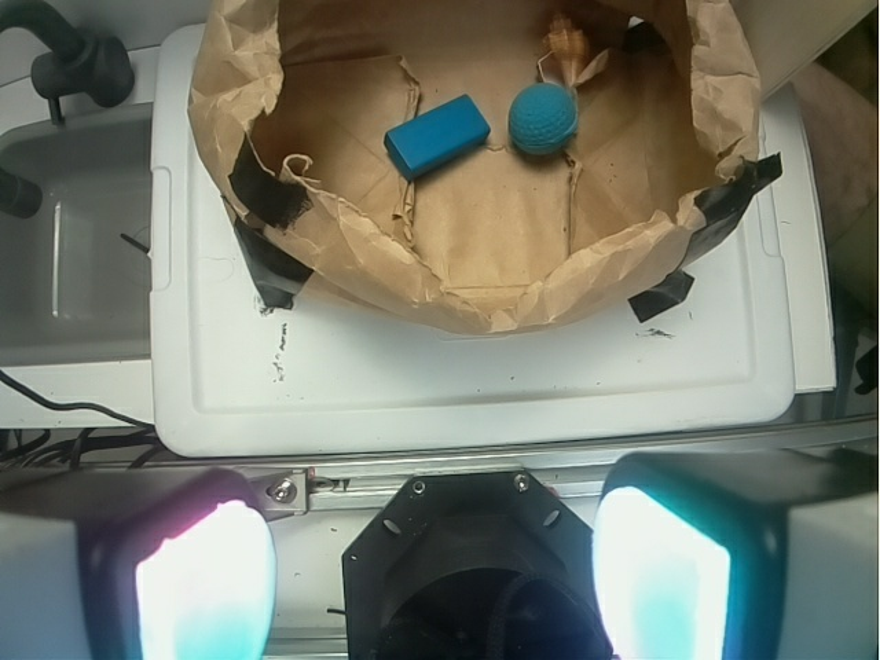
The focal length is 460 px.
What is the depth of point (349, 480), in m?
0.28
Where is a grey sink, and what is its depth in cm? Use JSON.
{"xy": [69, 233], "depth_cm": 29.9}
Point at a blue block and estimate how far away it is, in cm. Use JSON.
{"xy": [435, 136], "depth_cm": 27.4}
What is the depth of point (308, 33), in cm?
27.5
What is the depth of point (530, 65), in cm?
29.1
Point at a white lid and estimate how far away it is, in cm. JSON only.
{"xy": [453, 380], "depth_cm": 28.0}
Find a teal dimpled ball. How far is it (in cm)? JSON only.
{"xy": [543, 118], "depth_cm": 25.8}
